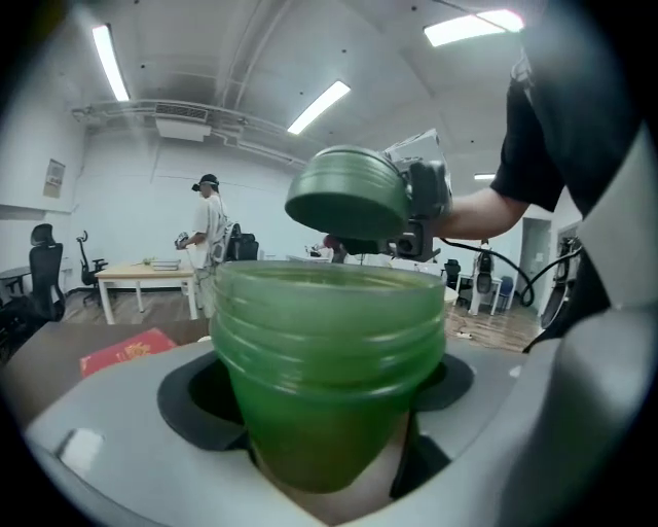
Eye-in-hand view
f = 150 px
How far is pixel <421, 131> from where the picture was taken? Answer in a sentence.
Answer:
Along the camera's viewing axis, pixel <421, 131> is 2446 mm out.
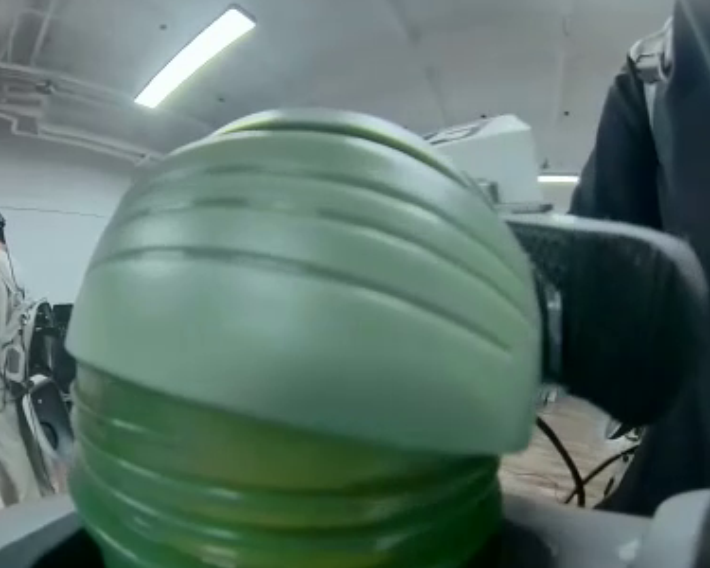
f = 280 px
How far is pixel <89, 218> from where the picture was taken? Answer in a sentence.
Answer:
Along the camera's viewing axis, pixel <89, 218> is 2286 mm out.
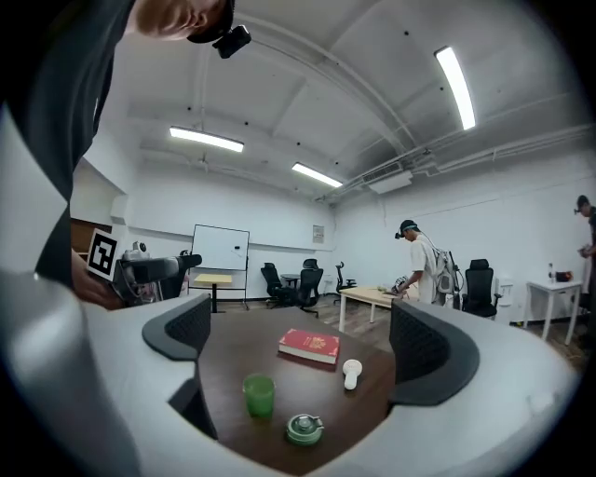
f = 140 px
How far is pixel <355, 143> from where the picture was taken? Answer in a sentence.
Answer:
Along the camera's viewing axis, pixel <355, 143> is 2502 mm out.
